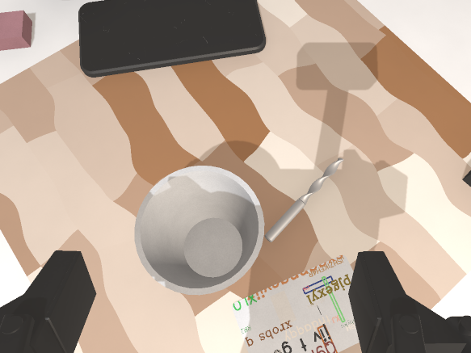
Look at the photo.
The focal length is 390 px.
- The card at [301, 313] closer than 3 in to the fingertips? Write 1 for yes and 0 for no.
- 0
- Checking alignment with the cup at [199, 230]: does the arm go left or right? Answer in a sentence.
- To line up with the cup at [199, 230], the gripper must shift left.
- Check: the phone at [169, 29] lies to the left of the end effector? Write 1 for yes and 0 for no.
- 1
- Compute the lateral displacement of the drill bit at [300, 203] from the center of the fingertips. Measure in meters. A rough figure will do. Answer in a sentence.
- The sideways correction needed to align the end effector with the drill bit at [300, 203] is 0.04 m right.
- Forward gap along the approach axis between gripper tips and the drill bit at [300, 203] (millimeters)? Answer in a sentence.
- Ignoring sideways offset, the drill bit at [300, 203] is ahead of the fingertips along the gripper's axis by 128 mm.
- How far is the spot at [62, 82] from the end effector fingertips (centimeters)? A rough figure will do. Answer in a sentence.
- The gap from the gripper tips to the spot at [62, 82] is around 26 cm.
